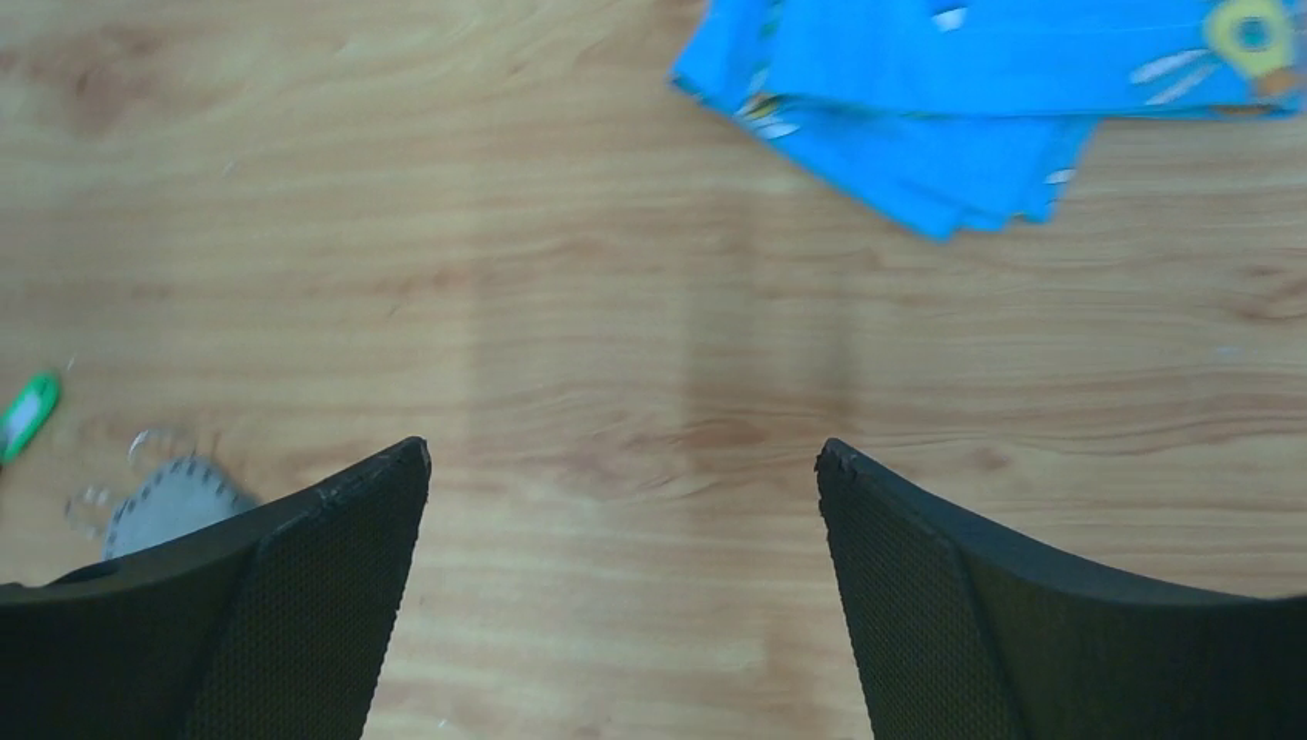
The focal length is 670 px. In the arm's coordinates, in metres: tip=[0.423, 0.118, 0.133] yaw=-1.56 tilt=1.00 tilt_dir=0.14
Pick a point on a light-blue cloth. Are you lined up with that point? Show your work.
Light-blue cloth: at (887, 91)
Where the gripper would land if lowered vertically: (692, 451)
Error right in the picture ≈ 0.074 m
Error up in the picture ≈ 0.125 m
Picture right, in the arm's axes = (cos(yaw), sin(yaw)) = (cos(-1.56), sin(-1.56)) = (0.011, -1.000)
Picture up, in the arm's axes = (-sin(yaw), cos(yaw)) = (1.000, 0.011)
Move = error right * picture right + error up * picture up = 0.074 * (0.011, -1.000) + 0.125 * (1.000, 0.011) = (0.126, -0.073) m
Goal = tip + move = (0.423, 0.118) + (0.126, -0.073) = (0.549, 0.045) m
Distance to move = sqrt(0.126^2 + (-0.073)^2) = 0.146 m
Lined up (within 0.02 m)? 0.146 >= 0.02, so no
